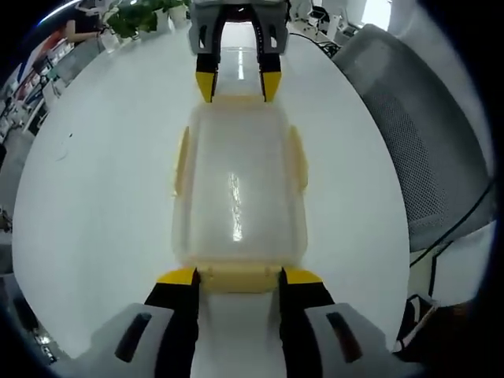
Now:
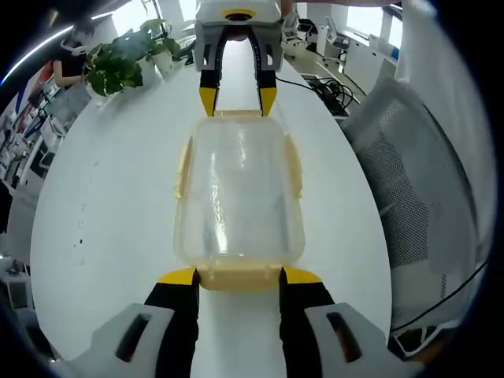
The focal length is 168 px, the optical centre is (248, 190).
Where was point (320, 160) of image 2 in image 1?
[308, 67]
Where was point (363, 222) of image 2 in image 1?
[352, 109]
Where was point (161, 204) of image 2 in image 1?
[160, 85]
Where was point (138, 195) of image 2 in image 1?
[139, 86]
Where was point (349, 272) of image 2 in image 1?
[345, 141]
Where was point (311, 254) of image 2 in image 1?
[300, 114]
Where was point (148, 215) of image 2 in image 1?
[145, 94]
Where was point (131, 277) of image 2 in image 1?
[107, 148]
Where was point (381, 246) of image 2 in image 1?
[376, 135]
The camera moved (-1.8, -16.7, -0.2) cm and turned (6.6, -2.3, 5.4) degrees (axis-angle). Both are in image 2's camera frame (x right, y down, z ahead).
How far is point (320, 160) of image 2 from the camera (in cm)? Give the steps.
Same point in image 1: (308, 67)
Lens distortion: too large to triangulate
Depth by eye ~ 26.7 cm
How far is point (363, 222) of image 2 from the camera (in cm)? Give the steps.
Same point in image 1: (352, 109)
Lens distortion: too large to triangulate
Depth by eye ~ 21.2 cm
